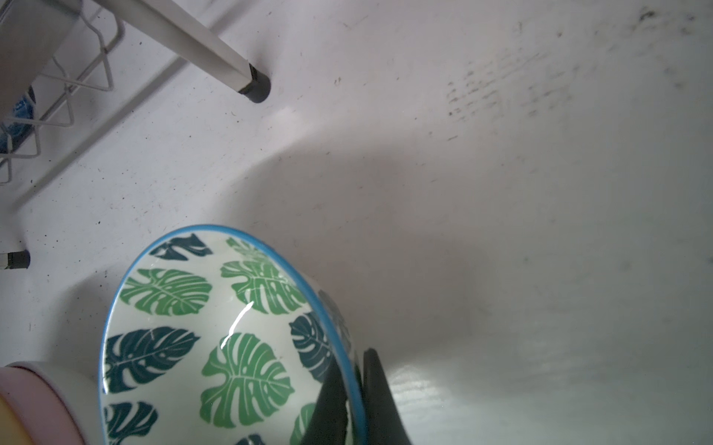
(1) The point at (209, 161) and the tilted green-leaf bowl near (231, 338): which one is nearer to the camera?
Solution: tilted green-leaf bowl near (231, 338)
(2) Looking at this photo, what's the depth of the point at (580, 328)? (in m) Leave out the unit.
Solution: 0.094
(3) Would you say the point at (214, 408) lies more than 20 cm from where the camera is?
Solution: nope
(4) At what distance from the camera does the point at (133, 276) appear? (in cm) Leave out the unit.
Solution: 9.9
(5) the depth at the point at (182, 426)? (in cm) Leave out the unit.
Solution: 11.5
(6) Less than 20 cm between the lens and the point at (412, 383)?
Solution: yep
